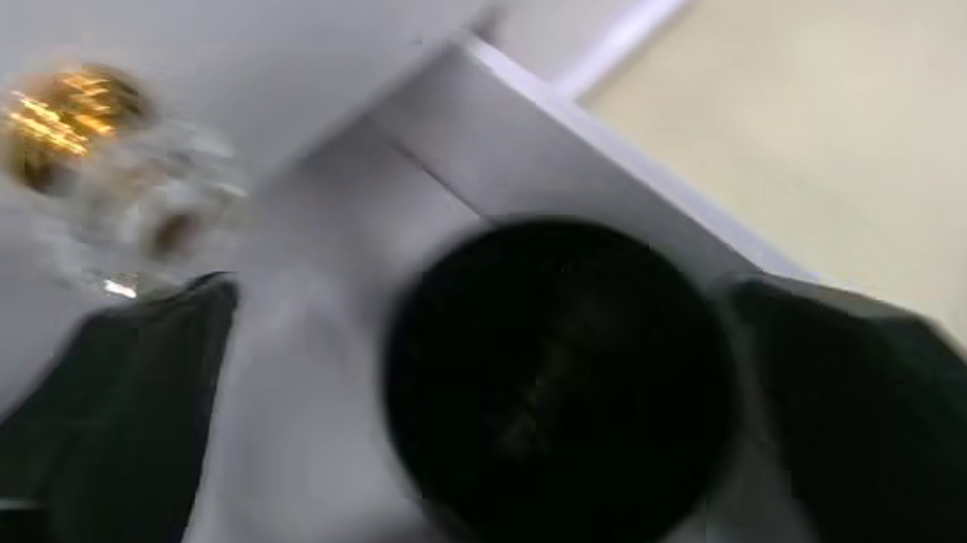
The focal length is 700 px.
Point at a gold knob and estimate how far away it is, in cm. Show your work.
Pixel: (64, 110)
Opposite edges: (6, 165), (122, 75)
Span in pixels = √((122 - 6)² + (165 - 75)²) = 147 px
True span ≈ 1.5 cm
Depth = focal length × true span / span in pixels = 700 × 1.5 / 147 = 7.1 cm
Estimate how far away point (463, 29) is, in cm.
12.3
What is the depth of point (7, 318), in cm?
8.2
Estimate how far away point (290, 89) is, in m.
0.10
